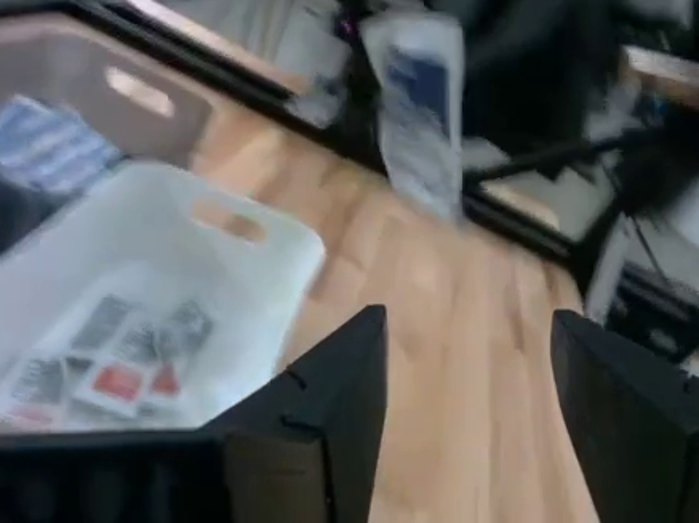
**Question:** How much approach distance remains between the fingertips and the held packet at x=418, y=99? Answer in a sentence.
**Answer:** The axial distance from the jaws to the held packet at x=418, y=99 is 1.5in.

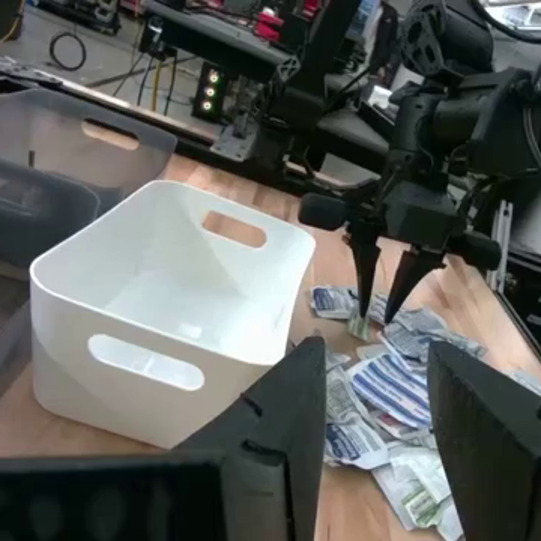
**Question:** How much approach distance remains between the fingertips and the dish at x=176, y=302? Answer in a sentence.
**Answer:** The axial distance from the jaws to the dish at x=176, y=302 is 10.6in.

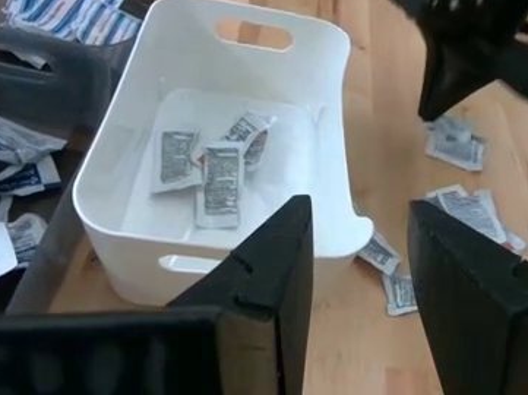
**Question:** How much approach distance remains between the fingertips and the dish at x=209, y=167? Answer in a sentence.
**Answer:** The axial distance from the jaws to the dish at x=209, y=167 is 7.6in.

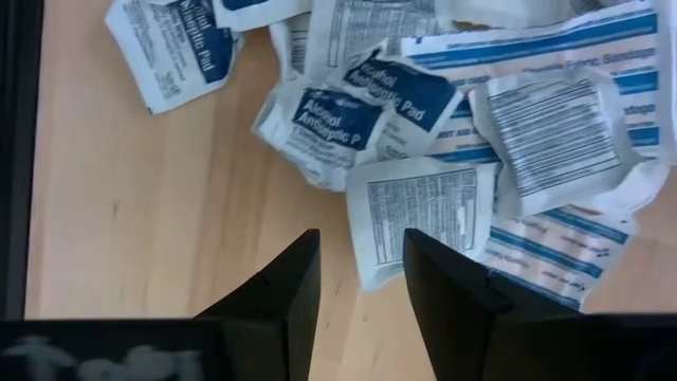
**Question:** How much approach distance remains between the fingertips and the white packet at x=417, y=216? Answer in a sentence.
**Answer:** The axial distance from the jaws to the white packet at x=417, y=216 is 0.7in.

